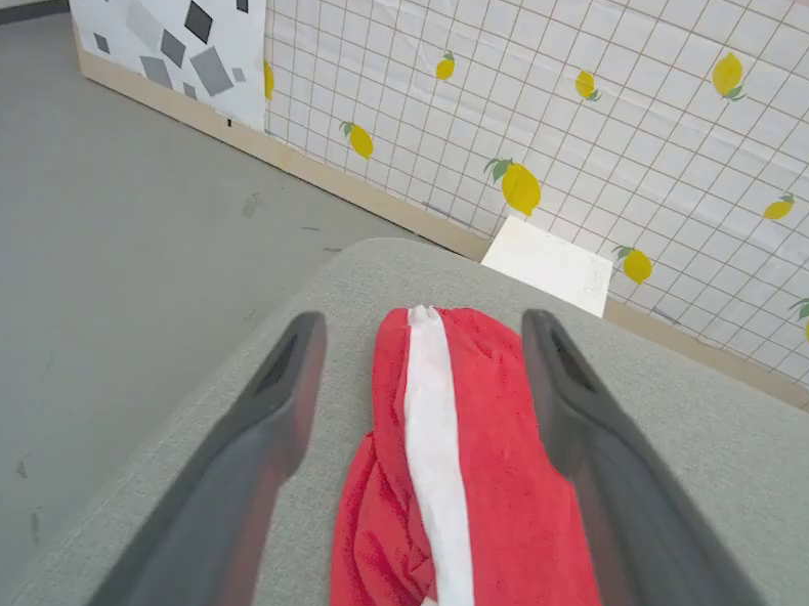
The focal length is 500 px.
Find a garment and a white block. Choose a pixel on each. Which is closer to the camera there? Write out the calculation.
Garment: at (465, 514), depth ≈ 24.5 cm
White block: at (549, 267), depth ≈ 88.0 cm
Comparison: 24.5 < 88.0
Closer: garment
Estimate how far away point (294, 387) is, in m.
0.085
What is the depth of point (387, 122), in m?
0.968
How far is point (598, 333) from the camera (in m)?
0.450
